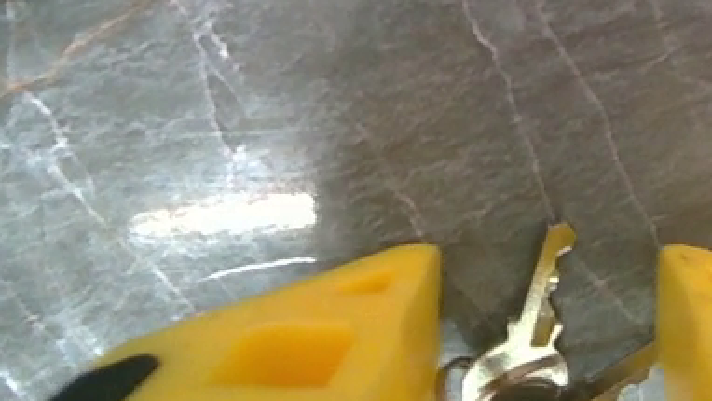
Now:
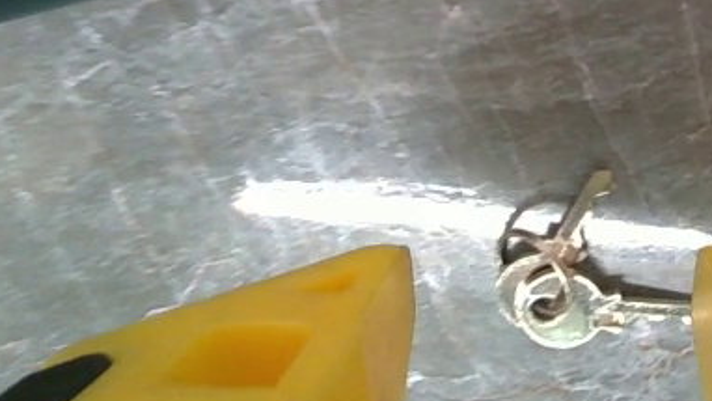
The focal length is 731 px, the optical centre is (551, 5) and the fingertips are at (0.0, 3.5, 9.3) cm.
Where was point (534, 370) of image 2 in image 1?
out of view
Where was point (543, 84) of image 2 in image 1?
[362, 226]
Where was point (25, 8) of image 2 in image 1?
out of view
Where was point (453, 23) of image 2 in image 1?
[239, 167]
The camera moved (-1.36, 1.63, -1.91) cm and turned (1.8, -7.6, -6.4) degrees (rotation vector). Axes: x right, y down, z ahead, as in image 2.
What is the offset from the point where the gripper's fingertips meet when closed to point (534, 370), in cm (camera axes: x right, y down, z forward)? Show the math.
In image 1: out of view, so can't triangulate
Estimated depth ~ 12.3 cm
Right of the camera = (x - centre x) * depth / focal length = (534 - 551) * 12.3 / 731 = -0.3 cm
Down from the camera = (y - centre y) * depth / focal length = (370 - 5) * 12.3 / 731 = 6.1 cm
From the fingertips = (right, down, depth) - fingertips = (-0.3, 6.1, 12.3) - (0.0, 3.5, 9.3) = (-0.3, 2.6, 3.0) cm
If I closed now, would that point be between the fingertips? no
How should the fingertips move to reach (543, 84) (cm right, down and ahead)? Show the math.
In image 1: (362, 226)
Lens distortion: small
With the camera's turn undone = (362, 226) rotated by (-1.8, 7.6, 6.4) degrees = (437, 228)
Parallax in y = 228 - 84 = 144 px
Pixels from centre = 228 - 5 = 223 px
Depth = (focal length * move down - pixels from centre * move ahead) / parallax = (731 * 1.63 - 223 * (-1.91)) / 144 = (1191.53 - (-425.93)) / 144 = 1617.46 / 144 = 11.2 cm
Right of the camera = (x - centre x) * depth / focal length = (543 - 551) * 11.2 / 731 = -0.1 cm
Down from the camera = (y - centre y) * depth / focal length = (84 - 5) * 11.2 / 731 = 1.2 cm
From the fingertips = (right, down, depth) - fingertips = (-0.1, 1.2, 11.2) - (0.0, 3.5, 9.3) = (-0.1, -2.3, 1.9) cm
If I closed now, would that point be between the fingertips? no
